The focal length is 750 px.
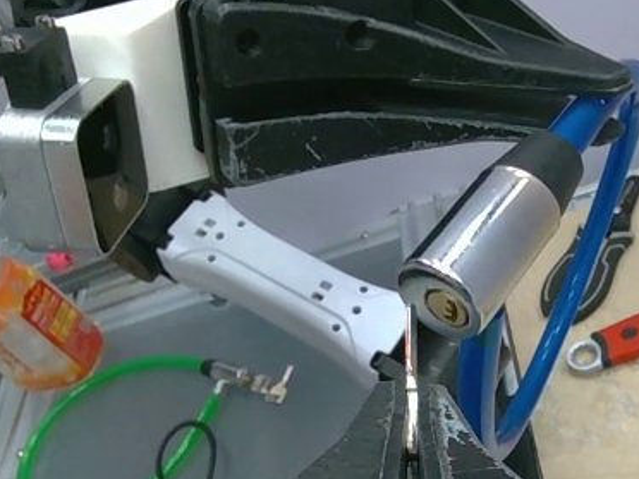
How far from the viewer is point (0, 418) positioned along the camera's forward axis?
0.868 m

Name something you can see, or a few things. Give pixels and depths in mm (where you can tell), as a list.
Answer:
- keyhole (440, 306): 172 mm
- key (407, 357)

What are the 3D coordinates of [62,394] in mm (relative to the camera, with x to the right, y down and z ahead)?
(-276, 169, 847)

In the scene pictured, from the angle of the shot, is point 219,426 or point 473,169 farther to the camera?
point 473,169

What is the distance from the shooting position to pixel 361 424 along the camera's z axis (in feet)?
0.363

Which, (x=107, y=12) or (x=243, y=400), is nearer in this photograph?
(x=107, y=12)

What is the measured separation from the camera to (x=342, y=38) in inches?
8.68

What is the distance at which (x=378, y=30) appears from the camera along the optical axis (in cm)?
21.9

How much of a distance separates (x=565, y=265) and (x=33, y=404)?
0.592m

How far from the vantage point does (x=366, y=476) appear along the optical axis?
9.0 cm

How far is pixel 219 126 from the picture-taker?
0.232 metres

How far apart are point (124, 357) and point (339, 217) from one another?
0.922ft

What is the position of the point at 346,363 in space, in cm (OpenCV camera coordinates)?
(1.9, 8.6, 51.9)

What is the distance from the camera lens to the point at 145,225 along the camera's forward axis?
558 millimetres

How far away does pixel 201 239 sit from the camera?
1.833 feet

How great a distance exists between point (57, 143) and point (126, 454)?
601mm

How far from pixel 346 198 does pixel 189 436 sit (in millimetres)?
285

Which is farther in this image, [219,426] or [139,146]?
[219,426]
